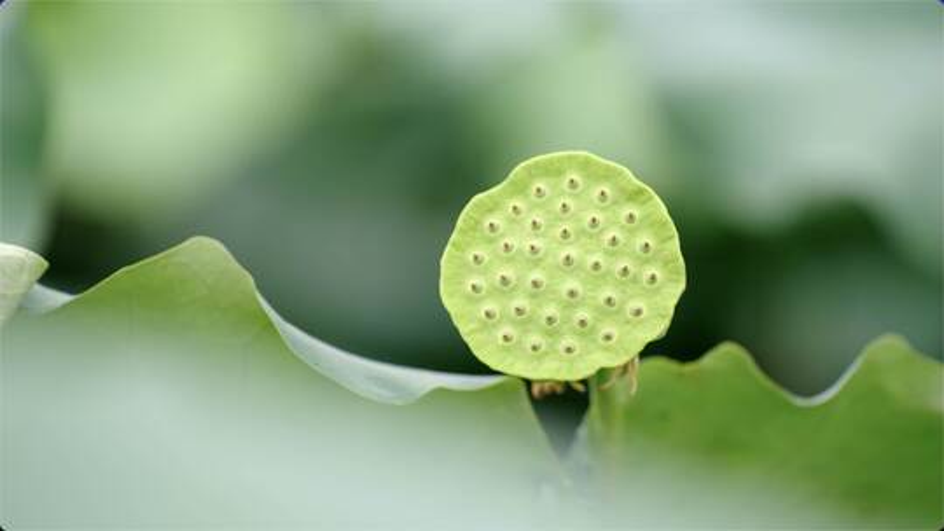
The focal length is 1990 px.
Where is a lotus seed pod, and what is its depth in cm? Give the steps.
Location: (562, 269)
Edge pixels: (450, 313), (673, 226)
Size in pixels = √((673 − 450)² + (313 − 226)²) = 239 px
True size ≈ 7.5 cm
Distance from the camera = focal length × true size ÷ size in pixels = 1990 × 7.5 ÷ 239 = 62.4 cm
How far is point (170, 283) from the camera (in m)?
0.617
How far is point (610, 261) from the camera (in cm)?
62.2
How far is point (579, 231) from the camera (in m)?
0.620
